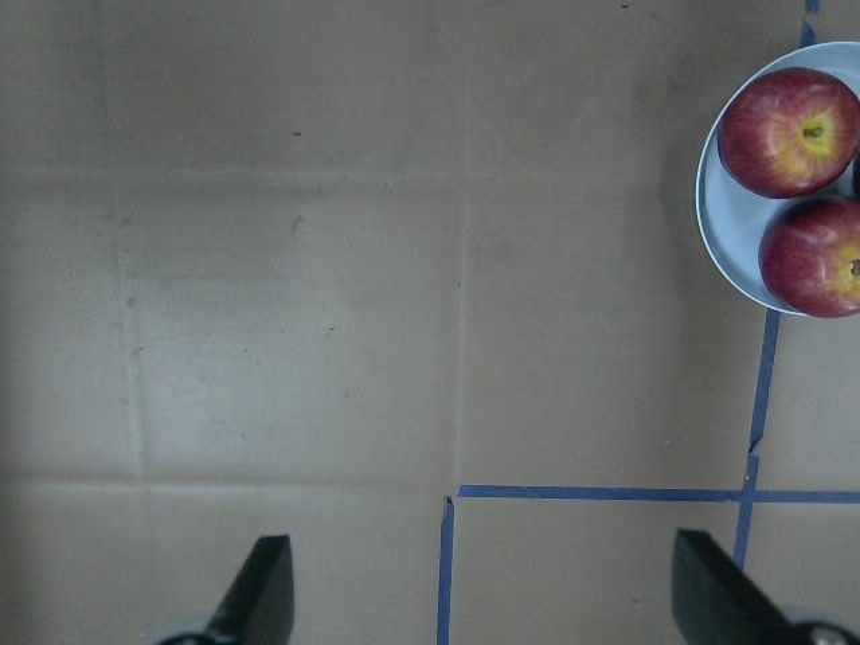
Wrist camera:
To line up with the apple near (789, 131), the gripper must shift right.
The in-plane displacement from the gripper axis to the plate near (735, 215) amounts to 20 centimeters to the right and 11 centimeters up.
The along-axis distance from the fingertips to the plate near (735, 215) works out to 29 centimeters.
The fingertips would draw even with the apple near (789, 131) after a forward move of 22 centimeters.
